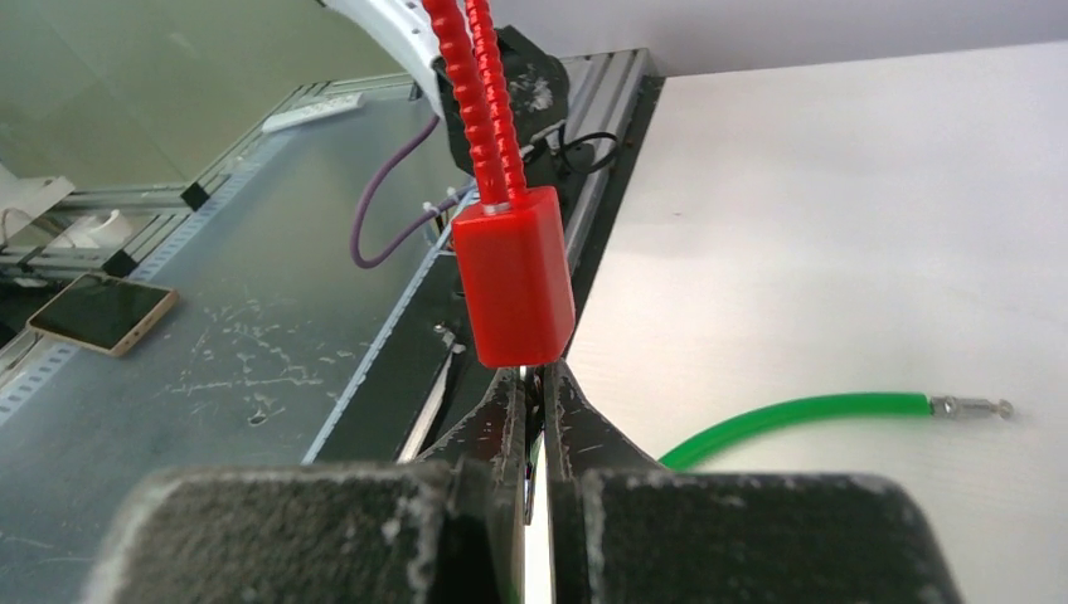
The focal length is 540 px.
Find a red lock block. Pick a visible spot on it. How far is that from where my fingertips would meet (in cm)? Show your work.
Where the fingertips would meet: at (535, 368), depth: about 14.9 cm
Red lock block: at (509, 239), depth: about 9.3 cm
Forward = object depth - fingertip depth = 9.3 - 14.9 = -5.6 cm
Right of the fingertips: about -0.4 cm
Down from the fingertips: about -2.9 cm
Straight-line distance = sqrt(forward^2 + right^2 + down^2) = sqrt((-5.6)^2 + (-0.4)^2 + (-2.9)^2) = 6.3 cm
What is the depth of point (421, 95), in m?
0.718
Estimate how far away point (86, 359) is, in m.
0.512
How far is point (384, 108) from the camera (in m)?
0.723
